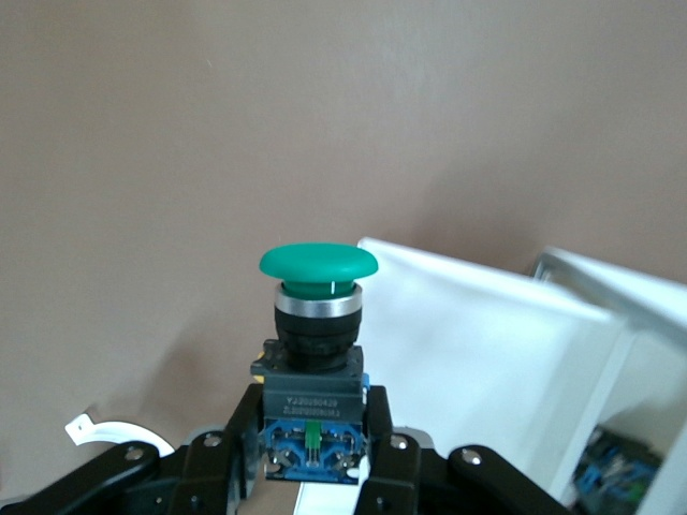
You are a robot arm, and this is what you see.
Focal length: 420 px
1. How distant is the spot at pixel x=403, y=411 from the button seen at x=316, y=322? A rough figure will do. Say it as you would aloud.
two hundred fifty-two millimetres
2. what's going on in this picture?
a black gripper is holding a push button switch with a green mushroom-shaped cap above a brown surface, with white bins off to the right.
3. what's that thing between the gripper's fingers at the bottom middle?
a green push button switch
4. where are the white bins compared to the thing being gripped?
the white bins are behind it and to the right.
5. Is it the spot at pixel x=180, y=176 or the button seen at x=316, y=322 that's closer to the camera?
the button seen at x=316, y=322
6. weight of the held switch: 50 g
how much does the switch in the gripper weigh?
50 g
